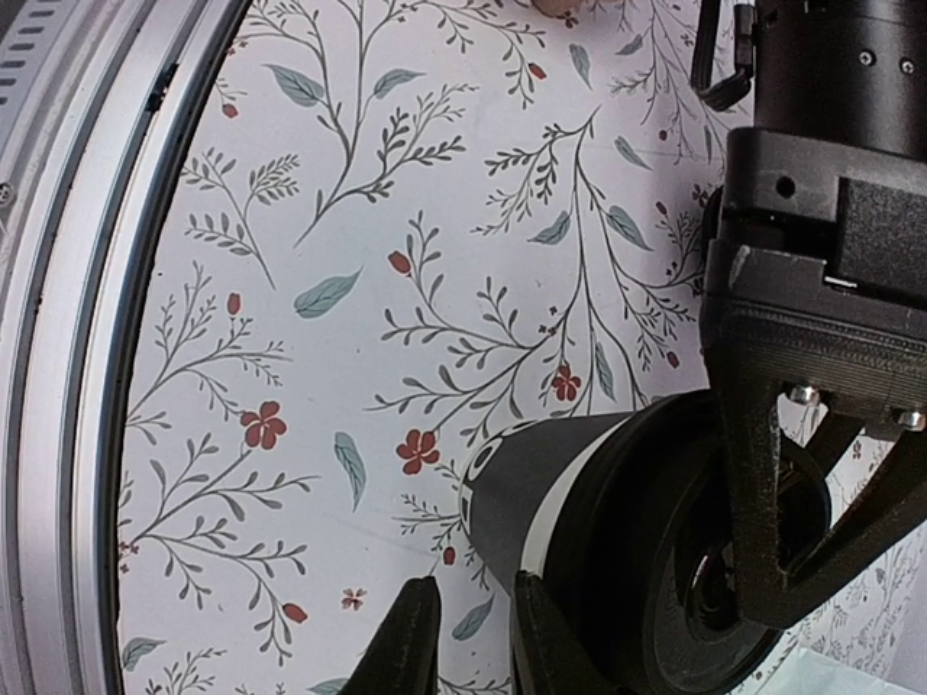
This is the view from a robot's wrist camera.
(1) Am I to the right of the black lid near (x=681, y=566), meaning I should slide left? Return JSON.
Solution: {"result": false}
